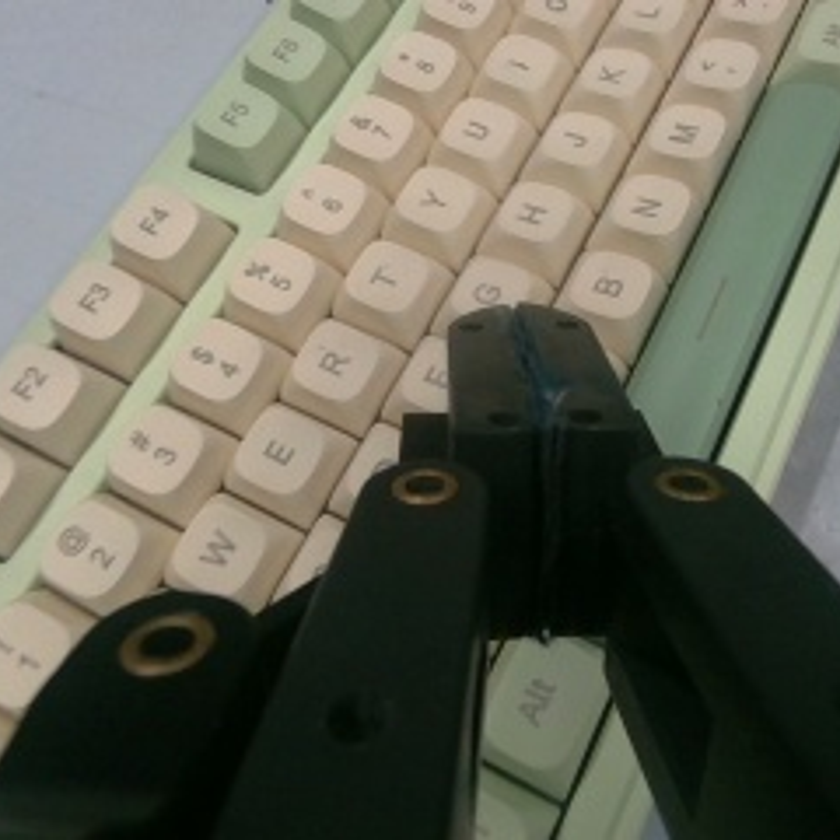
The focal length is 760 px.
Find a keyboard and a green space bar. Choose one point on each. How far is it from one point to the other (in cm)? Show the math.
Keyboard: pixel (610, 159), depth ≈ 14.8 cm
Green space bar: pixel (733, 278), depth ≈ 13.4 cm
Offset across the image ≈ 3.2 cm
Depth offset = 14.8 - 13.4 = 1.4 cm
Total distance = sqrt(offset across the image^2 + depth offset^2) = sqrt(3.2^2 + 1.4^2) = 3.5 cm
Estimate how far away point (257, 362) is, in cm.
13.5
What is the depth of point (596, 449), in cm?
8.5
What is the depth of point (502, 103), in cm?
15.6
